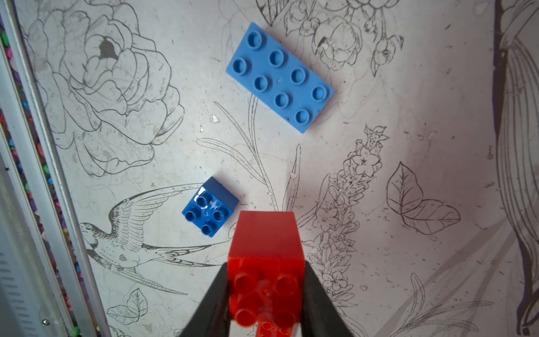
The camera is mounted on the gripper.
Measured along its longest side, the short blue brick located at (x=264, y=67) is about 6.3cm.
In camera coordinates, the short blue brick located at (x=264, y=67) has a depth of 11.8cm.
